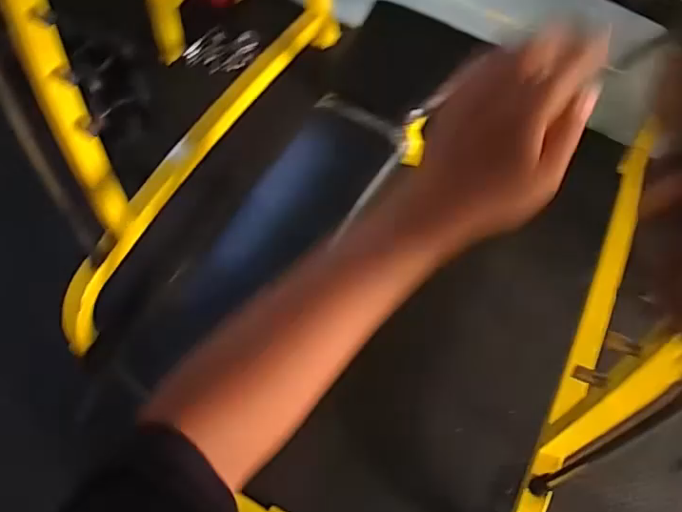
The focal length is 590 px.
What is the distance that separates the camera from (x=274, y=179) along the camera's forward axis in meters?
1.274

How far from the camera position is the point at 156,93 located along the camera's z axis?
185.6 centimetres

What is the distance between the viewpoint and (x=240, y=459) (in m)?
0.355

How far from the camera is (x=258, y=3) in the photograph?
2209mm

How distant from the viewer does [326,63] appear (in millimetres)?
1805

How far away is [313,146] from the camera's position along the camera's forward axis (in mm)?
1288

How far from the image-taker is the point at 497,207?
1.156ft
